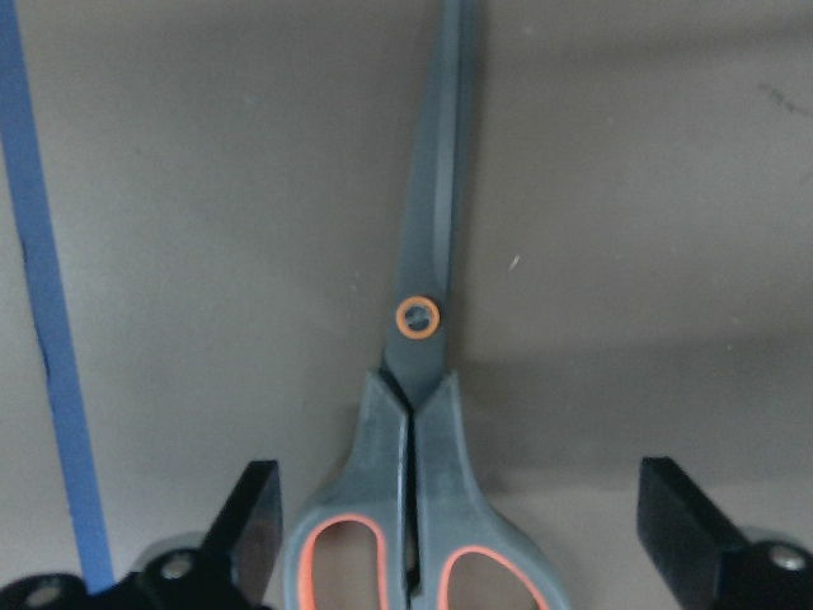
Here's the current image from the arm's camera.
(1) Is the scissors leftwards compared to the claw?
[A] No [B] Yes
Solution: [B]
(2) What is the distance between the camera and the scissors?
[A] 9 centimetres [B] 16 centimetres
Solution: [B]
